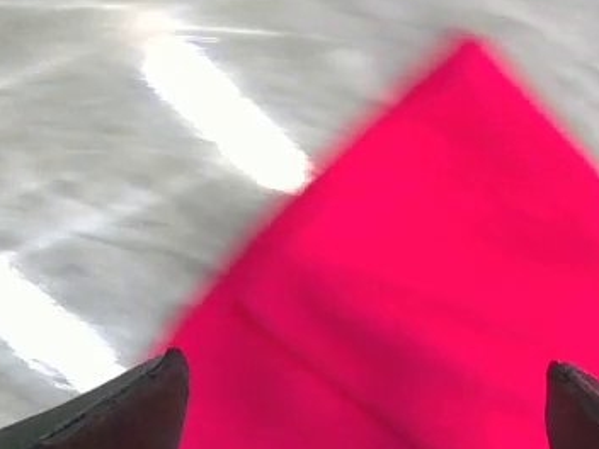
Prompt: is pixel x=85, y=441 more distant from the lens than pixel x=404, y=186
True or false?
Response: False.

Prompt: What's the depth of pixel x=97, y=242 in this frame? I need it in meters.
Response: Roughly 0.239 meters.

Prompt: Not the pixel distance, the real one: how far is pixel x=157, y=46 from pixel x=85, y=441? I need it in meters.
Response: Roughly 0.166 meters.

Prompt: Pixel x=342, y=400 is how far from the camera? I need it in meters.
Response: Roughly 0.249 meters.

Prompt: From where this photo was taken, how far away is pixel x=157, y=46? I need it in meters.
Response: Roughly 0.240 meters.

Prompt: Checking: how far is pixel x=208, y=261 from my camera right now? I need it in meters.
Response: Roughly 0.243 meters.

Prompt: Guess how far pixel x=4, y=22 is from the lens. I need it in meters.
Response: Roughly 0.234 meters.

Prompt: Measure the straight-line distance from pixel x=4, y=22 to pixel x=97, y=242. I need it in meters.
Response: Roughly 0.075 meters.

